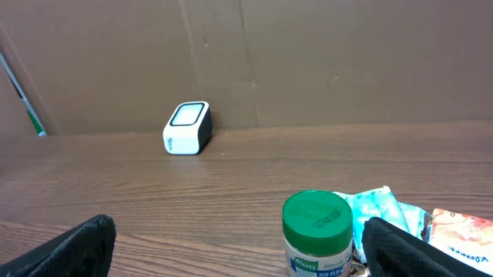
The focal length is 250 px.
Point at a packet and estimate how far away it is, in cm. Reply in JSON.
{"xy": [459, 233], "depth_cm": 25.7}
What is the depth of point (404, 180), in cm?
37.8
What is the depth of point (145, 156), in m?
0.598
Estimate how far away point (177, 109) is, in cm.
61.7
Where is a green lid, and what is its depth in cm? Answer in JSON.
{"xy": [317, 214], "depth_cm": 23.4}
